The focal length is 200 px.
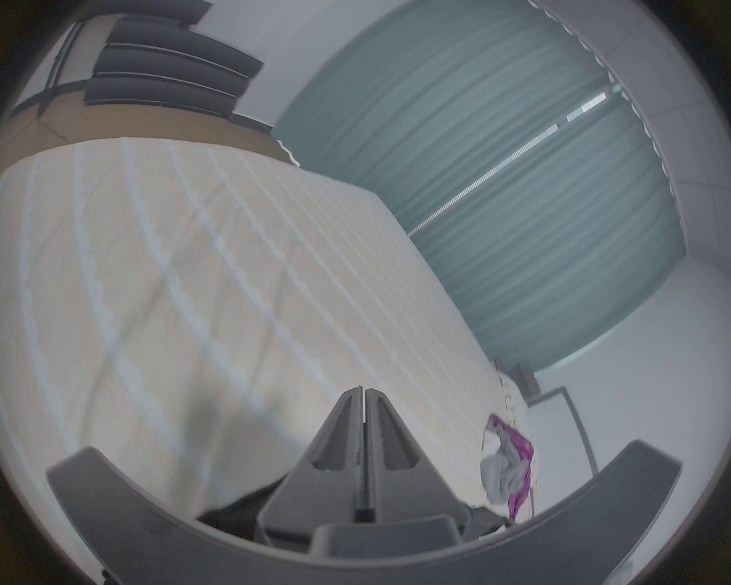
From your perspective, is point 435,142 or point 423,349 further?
point 435,142

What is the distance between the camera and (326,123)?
52.16 inches

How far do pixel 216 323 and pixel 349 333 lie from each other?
19.3 centimetres

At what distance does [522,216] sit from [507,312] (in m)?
0.73

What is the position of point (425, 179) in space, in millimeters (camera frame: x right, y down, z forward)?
(418, -782, 1210)

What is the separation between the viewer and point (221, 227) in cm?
22.2

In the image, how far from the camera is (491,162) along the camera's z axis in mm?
1027

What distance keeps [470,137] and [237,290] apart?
1.57 m

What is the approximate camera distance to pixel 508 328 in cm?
137.2

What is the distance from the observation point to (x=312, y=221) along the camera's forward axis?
1.334 feet

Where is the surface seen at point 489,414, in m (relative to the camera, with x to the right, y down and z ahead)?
(0.507, 0.497, 0.643)

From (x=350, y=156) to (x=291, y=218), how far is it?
1.34 m

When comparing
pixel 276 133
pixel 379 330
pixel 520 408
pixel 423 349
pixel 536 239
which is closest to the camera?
pixel 379 330

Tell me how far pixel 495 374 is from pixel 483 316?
0.46 metres

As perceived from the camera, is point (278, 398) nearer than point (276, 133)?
Yes

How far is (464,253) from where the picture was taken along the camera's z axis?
1292 mm

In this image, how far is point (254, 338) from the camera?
19.1 cm

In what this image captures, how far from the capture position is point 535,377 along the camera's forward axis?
4.432 ft

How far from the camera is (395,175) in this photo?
4.160 ft

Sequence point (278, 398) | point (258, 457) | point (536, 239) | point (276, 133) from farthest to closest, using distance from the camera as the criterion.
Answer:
1. point (276, 133)
2. point (536, 239)
3. point (278, 398)
4. point (258, 457)

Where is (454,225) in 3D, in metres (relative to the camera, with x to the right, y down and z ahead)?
(0.615, -0.465, 1.253)

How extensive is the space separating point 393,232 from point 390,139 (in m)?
0.86

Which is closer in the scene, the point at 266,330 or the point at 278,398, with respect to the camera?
the point at 278,398
